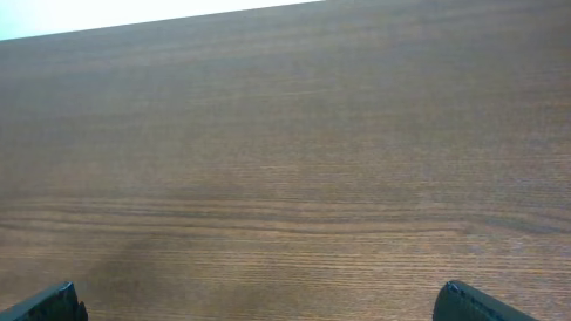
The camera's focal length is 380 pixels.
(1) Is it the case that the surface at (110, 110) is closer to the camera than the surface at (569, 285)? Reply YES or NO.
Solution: NO
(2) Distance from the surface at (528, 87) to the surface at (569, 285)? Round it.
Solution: 0.20 m
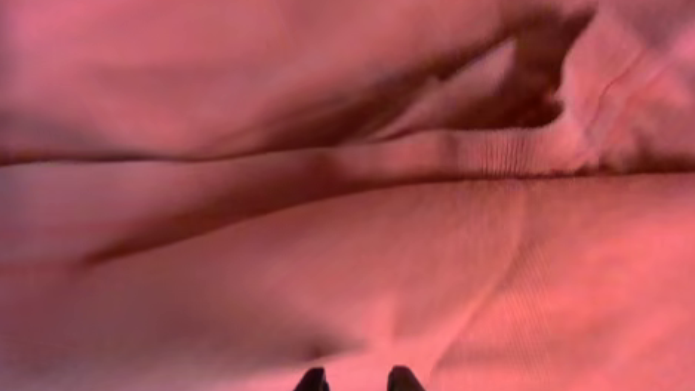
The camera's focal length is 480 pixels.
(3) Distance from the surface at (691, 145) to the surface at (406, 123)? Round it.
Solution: 0.07 m
